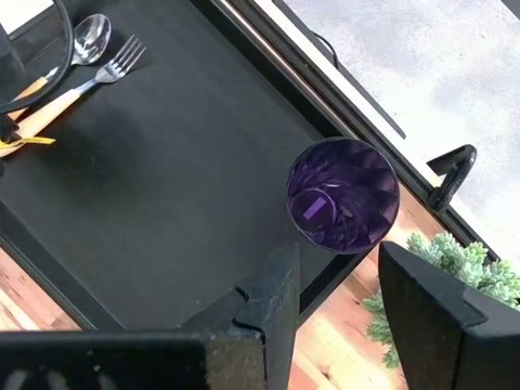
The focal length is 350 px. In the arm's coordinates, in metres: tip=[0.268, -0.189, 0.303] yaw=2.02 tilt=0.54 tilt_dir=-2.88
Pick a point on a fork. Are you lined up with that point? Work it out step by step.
Fork: pixel (112, 72)
Where the gripper would land: (290, 256)
Offset right in the image ≈ -0.215 m
Offset up in the image ≈ 0.215 m
Image right, in the arm's axes = (cos(yaw), sin(yaw)) = (cos(2.02), sin(2.02)) = (-0.434, 0.901)
Image up, in the arm's axes = (-sin(yaw), cos(yaw)) = (-0.901, -0.434)
Move = offset right · image right + offset up · image up = -0.215 · (-0.434, 0.901) + 0.215 · (-0.901, -0.434) = (-0.100, -0.287) m
New position = tip + move = (0.268, -0.189) + (-0.100, -0.287) = (0.168, -0.476) m
Length of the move = √((-0.100)² + (-0.287)²) = 0.304 m
Lined up (within 0.02 m)? 0.304 ≥ 0.02, so no
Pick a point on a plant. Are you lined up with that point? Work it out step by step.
Plant: pixel (492, 277)
Where the gripper would land: (290, 256)
Offset right in the image ≈ 0.176 m
Offset up in the image ≈ -0.019 m
Image right, in the arm's axes = (cos(yaw), sin(yaw)) = (cos(2.02), sin(2.02)) = (-0.434, 0.901)
Image up, in the arm's axes = (-sin(yaw), cos(yaw)) = (-0.901, -0.434)
Move = offset right · image right + offset up · image up = 0.176 · (-0.434, 0.901) + (-0.019) · (-0.901, -0.434) = (-0.059, 0.167) m
New position = tip + move = (0.268, -0.189) + (-0.059, 0.167) = (0.209, -0.022) m
Length of the move = √((-0.059)² + 0.167²) = 0.177 m
Lined up (within 0.02 m)? 0.177 ≥ 0.02, so no
